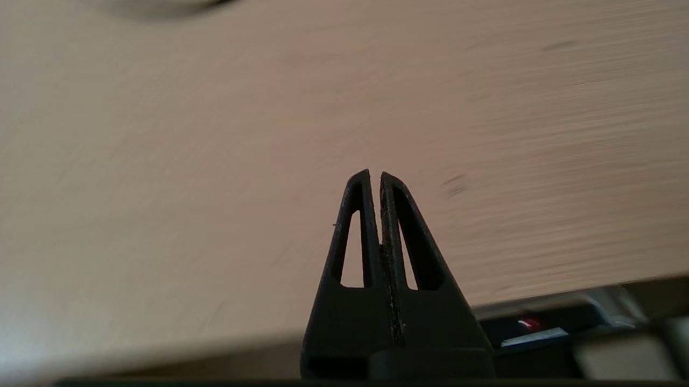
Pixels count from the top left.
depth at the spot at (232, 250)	9 in
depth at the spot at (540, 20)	10 in
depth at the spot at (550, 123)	9 in
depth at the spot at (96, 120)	10 in
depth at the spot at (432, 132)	10 in
